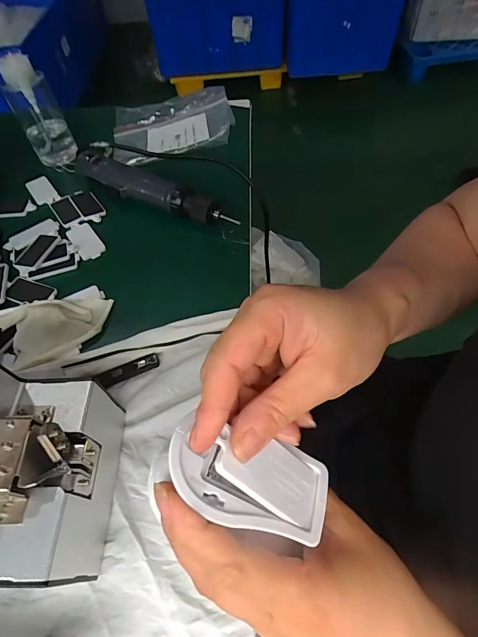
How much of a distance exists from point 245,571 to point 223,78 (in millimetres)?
2551

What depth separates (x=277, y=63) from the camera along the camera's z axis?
76.54 inches

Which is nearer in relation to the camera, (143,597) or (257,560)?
(257,560)

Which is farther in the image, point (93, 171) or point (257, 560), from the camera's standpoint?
point (93, 171)

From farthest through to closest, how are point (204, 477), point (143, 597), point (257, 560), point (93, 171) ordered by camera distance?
point (93, 171) > point (143, 597) > point (204, 477) > point (257, 560)

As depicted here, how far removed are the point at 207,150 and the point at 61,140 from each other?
23.6cm

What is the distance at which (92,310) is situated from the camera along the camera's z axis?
0.395 metres

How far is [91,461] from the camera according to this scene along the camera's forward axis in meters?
0.260

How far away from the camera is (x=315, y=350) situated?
0.178 metres

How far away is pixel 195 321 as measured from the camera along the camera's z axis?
0.372 meters

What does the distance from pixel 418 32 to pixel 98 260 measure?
91.63 inches

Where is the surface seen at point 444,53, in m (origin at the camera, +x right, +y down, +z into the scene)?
(1.134, -1.467, 1.964)

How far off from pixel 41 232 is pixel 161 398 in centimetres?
29.3

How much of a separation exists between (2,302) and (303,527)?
39.8 cm

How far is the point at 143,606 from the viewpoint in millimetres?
253

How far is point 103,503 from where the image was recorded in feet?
0.940

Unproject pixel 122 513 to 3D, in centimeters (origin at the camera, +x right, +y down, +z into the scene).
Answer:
(-9.3, 15.6, 28.5)

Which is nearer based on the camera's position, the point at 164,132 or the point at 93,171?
the point at 93,171

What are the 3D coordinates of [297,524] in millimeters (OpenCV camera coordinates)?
(30, 106, 182)

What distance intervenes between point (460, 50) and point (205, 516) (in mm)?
2730

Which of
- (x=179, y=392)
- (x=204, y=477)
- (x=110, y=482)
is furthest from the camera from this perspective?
(x=179, y=392)

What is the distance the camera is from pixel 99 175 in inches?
19.42

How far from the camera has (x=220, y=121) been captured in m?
0.563
